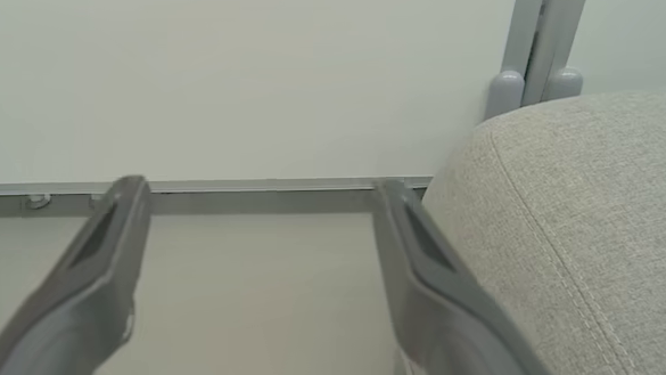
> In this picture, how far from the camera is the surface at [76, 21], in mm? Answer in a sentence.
The distance from the camera to the surface at [76, 21] is 606 mm.
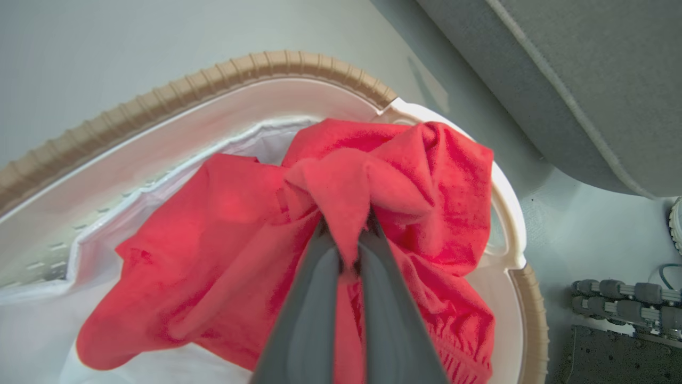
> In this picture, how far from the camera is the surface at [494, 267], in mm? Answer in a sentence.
The distance from the camera to the surface at [494, 267] is 149 mm.
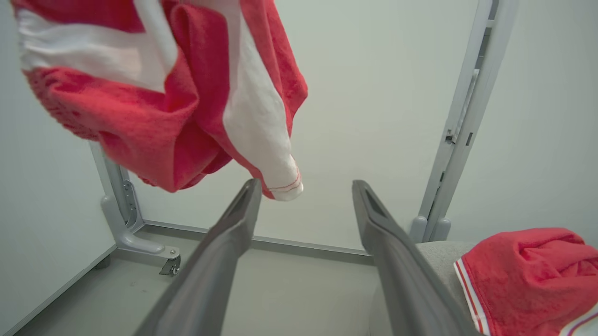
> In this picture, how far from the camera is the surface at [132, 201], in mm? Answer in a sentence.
The distance from the camera to the surface at [132, 201] is 790 mm.
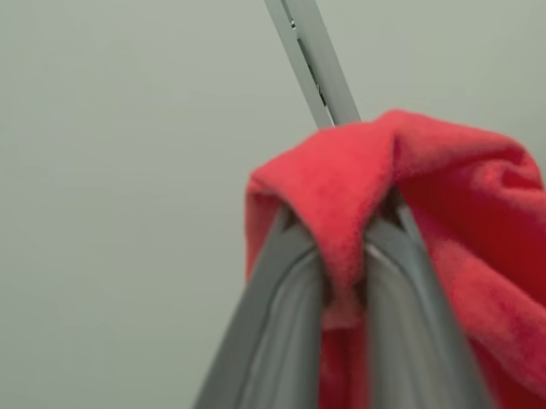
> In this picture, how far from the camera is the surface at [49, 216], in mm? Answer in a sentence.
The distance from the camera to the surface at [49, 216] is 496 mm.
